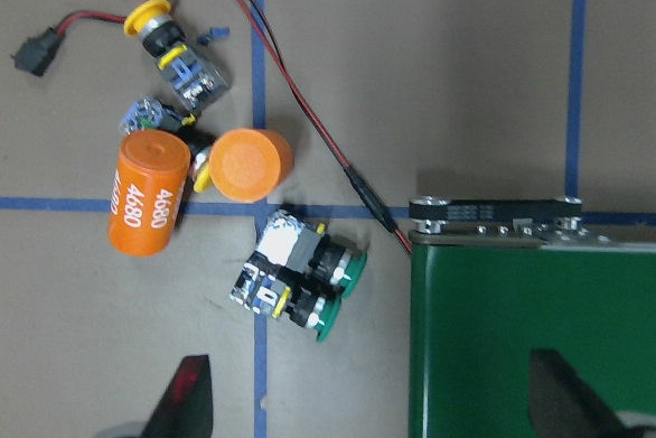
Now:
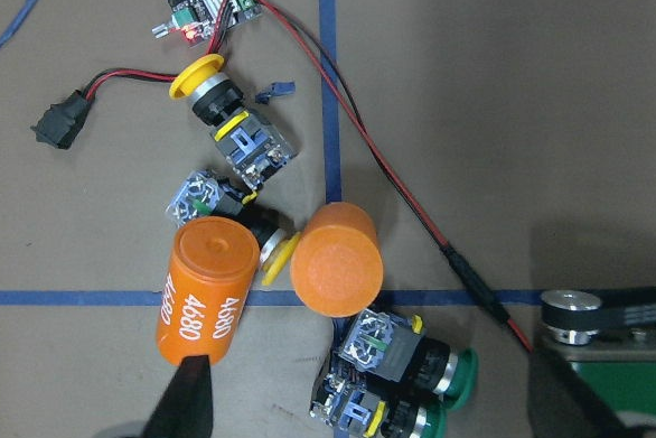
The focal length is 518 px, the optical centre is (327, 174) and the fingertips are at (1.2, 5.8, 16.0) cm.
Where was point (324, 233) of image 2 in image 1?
[235, 135]
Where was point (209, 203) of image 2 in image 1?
[154, 121]
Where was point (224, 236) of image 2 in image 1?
[162, 144]
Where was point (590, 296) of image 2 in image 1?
[445, 197]
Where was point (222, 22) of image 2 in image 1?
out of view
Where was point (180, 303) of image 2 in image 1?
[124, 192]
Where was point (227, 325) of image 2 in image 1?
[163, 217]
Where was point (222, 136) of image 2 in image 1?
[165, 64]
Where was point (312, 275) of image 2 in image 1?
[226, 168]
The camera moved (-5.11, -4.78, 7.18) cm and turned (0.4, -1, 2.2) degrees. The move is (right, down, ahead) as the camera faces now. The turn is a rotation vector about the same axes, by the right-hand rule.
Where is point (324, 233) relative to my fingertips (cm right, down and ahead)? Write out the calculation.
In image 1: (235, 135)
Lens distortion: small
Without the rotation = (235, 135) rotated by (-0.4, 1, -2.2) degrees = (243, 142)
Shift in y = 142 - 233 = -91 px
Pixels from centre = 142 - 174 = -32 px
Depth = (focal length × move down - pixels from centre × move ahead) / shift = (518 × (-4.78) - (-32) × 7.18) / (-91) = (-2476.04 - (-229.76)) / (-91) = -2246.28 / (-91) = 24.7 cm
Right of the camera = (x - centre x) × depth / focal length = (324 - 327) × 24.7 / 518 = -0.1 cm
Down from the camera = (y - centre y) × depth / focal length = (233 - 174) × 24.7 / 518 = 2.8 cm
From the fingertips = (right, down, depth) - fingertips = (-0.1, 2.8, 24.7) - (1.2, 5.8, 16.0) = (-1.3, -3.0, 8.7) cm
Between the fingers? no
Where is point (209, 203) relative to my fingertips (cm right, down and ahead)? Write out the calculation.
In image 1: (154, 121)
Lens distortion: small
Without the rotation = (154, 121) rotated by (-0.4, 1, -2.2) degrees = (162, 131)
Shift in y = 131 - 203 = -72 px
Pixels from centre = 131 - 174 = -43 px
Depth = (focal length × move down - pixels from centre × move ahead) / shift = (518 × (-4.78) - (-43) × 7.18) / (-72) = (-2476.04 - (-308.74)) / (-72) = -2167.3 / (-72) = 30.1 cm
Right of the camera = (x - centre x) × depth / focal length = (209 - 327) × 30.1 / 518 = -6.9 cm
Down from the camera = (y - centre y) × depth / focal length = (203 - 174) × 30.1 / 518 = 1.7 cm
From the fingertips = (right, down, depth) - fingertips = (-6.9, 1.7, 30.1) - (1.2, 5.8, 16.0) = (-8.1, -4.1, 14.1) cm
Between the fingers? no
